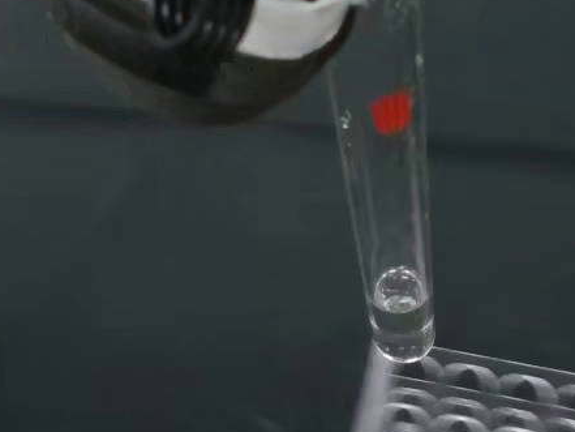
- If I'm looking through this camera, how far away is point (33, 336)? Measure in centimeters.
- 47.5 centimeters
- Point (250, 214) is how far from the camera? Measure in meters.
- 0.512 meters
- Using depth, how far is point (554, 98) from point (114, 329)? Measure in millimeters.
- 327 millimeters
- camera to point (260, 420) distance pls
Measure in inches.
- 16.9 inches
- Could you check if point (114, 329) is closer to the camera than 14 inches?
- No
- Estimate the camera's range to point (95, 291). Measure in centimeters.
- 48.9 centimeters
